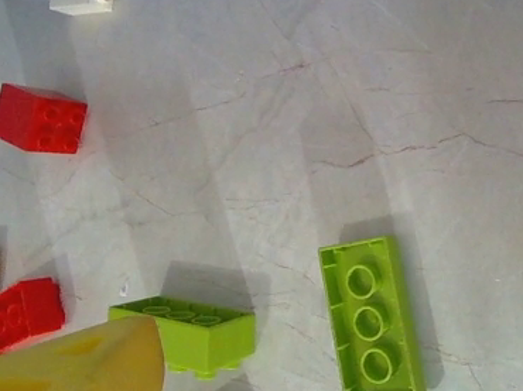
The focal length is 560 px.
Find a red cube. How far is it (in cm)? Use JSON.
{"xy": [38, 120], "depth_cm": 30.7}
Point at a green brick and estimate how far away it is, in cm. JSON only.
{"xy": [380, 366], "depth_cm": 21.4}
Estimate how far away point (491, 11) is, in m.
0.21
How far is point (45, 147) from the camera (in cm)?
31.2
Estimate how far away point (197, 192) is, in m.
0.28
